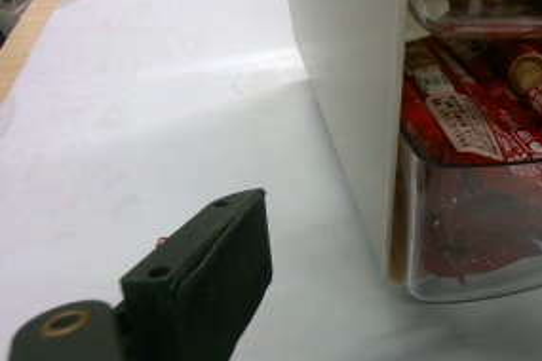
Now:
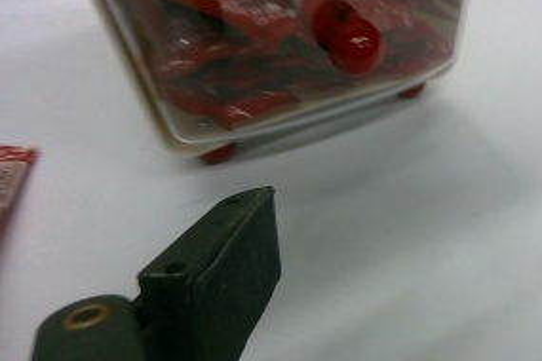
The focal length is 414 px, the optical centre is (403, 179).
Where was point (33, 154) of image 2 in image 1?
hidden
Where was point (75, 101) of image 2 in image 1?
[268, 193]
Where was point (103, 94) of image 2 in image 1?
[294, 185]
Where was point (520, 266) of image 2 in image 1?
out of view
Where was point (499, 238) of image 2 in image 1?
out of view
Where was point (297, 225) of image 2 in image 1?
out of view
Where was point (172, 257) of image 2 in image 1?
on the gripper
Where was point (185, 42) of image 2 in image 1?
[465, 212]
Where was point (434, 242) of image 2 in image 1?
out of view
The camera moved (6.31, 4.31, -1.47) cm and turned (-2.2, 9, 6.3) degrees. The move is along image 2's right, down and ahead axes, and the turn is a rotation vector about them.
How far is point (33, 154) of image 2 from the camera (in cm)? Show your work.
Same point in image 1: hidden, so can't triangulate
Depth: about 16.3 cm
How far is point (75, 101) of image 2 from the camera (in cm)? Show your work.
Same point in image 1: (268, 193)
Lens distortion: small
With the camera's turn undone = (268, 193) rotated by (2.2, -9, -6.3) degrees = (194, 197)
Disparity in x = 194 - 75 = 119 px
Pixels from centre = 194 - 403 = -209 px
Depth = (focal length * move right - pixels from centre * move ahead) / disparity = (414 * 6.31 - (-209) * (-1.47)) / 119 = (2612.34 - 307.23) / 119 = 2305.11 / 119 = 19.4 cm
